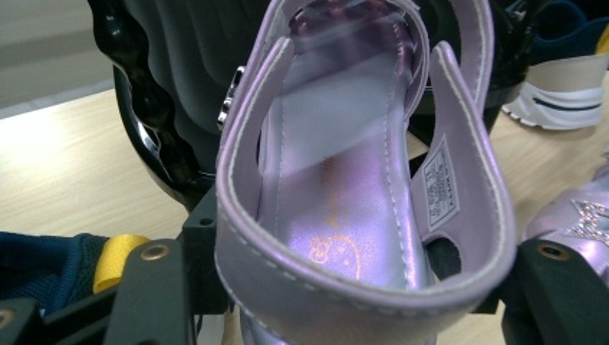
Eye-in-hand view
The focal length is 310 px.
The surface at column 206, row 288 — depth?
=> approximately 0.075 m
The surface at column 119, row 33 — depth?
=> approximately 0.105 m
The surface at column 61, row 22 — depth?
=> approximately 1.426 m
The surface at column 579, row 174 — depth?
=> approximately 0.286 m
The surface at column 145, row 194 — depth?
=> approximately 0.289 m
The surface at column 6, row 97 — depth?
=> approximately 1.243 m
